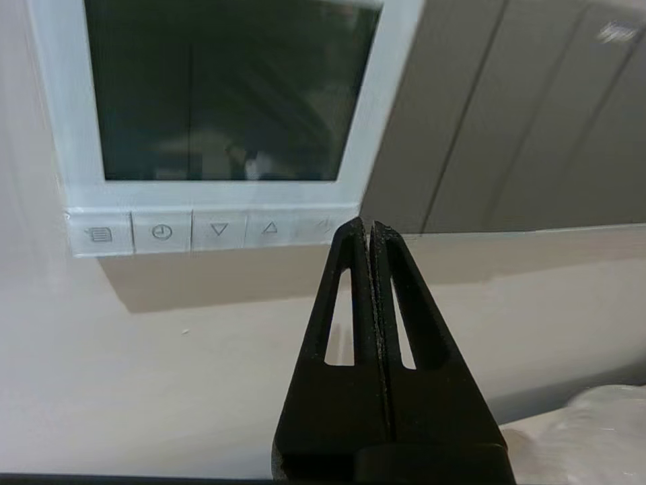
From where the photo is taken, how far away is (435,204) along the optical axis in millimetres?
167

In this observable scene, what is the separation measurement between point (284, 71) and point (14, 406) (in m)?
0.180

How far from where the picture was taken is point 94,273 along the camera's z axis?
0.515 ft

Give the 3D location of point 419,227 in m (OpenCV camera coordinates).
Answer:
(0.038, -0.006, 0.171)

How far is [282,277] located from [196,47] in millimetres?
105

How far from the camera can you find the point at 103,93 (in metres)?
0.104

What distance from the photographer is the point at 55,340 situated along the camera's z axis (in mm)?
170

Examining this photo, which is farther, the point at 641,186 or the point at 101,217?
the point at 641,186

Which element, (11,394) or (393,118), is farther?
(11,394)

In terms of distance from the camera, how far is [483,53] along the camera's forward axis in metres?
0.134

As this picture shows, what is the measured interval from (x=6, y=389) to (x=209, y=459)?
12.6 centimetres

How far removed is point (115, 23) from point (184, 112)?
2.5 centimetres

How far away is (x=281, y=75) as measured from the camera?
0.378 feet

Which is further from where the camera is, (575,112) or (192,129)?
(575,112)

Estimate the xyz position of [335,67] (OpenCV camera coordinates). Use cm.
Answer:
(0.3, -4.7, 11.8)

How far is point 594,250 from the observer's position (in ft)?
0.847

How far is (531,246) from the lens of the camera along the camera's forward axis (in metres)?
0.236

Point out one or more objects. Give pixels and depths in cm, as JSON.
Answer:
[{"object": "buttons", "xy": [184, 231], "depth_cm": 13.6}]
